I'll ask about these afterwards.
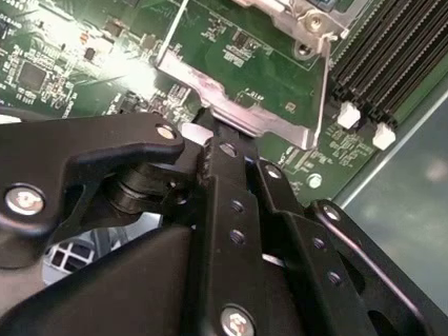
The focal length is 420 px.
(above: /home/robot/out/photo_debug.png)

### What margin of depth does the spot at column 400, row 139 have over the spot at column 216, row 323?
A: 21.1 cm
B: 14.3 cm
B

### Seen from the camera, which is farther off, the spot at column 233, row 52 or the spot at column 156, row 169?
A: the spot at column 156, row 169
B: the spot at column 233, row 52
B

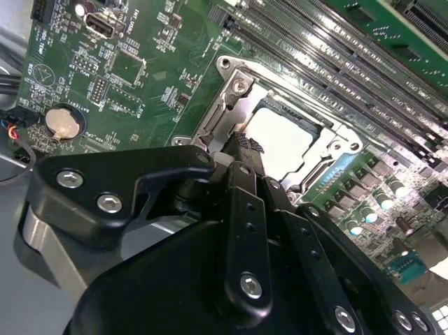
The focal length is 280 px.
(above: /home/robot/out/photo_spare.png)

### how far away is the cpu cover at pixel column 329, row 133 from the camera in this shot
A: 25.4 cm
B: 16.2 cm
B

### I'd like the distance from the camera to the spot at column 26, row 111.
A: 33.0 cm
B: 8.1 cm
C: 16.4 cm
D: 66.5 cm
C

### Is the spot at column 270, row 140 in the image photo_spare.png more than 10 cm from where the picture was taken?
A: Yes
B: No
A

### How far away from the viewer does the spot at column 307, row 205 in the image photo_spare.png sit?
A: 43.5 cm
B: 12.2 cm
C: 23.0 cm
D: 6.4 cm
B

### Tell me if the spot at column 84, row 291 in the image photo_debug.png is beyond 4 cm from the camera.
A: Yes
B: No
A

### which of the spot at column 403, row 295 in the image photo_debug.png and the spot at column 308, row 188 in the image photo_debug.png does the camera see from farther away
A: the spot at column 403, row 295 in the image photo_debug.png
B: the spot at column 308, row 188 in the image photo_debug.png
B

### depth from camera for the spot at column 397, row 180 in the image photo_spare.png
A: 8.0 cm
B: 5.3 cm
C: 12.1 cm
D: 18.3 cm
D

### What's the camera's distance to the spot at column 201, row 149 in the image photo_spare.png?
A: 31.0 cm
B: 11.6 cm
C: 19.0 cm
B

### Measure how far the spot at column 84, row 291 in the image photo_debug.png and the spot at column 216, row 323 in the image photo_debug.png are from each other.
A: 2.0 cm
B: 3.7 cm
A

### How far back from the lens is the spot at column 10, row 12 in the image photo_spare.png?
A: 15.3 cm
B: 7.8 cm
A

